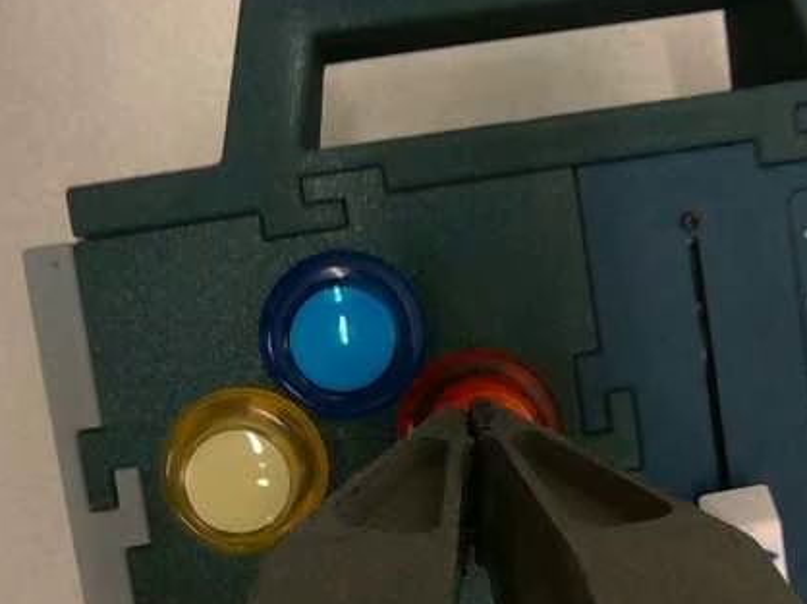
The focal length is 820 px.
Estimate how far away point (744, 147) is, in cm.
16.6
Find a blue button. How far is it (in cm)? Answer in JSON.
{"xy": [346, 334], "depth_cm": 15.6}
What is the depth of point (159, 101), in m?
0.248
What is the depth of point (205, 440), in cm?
15.7
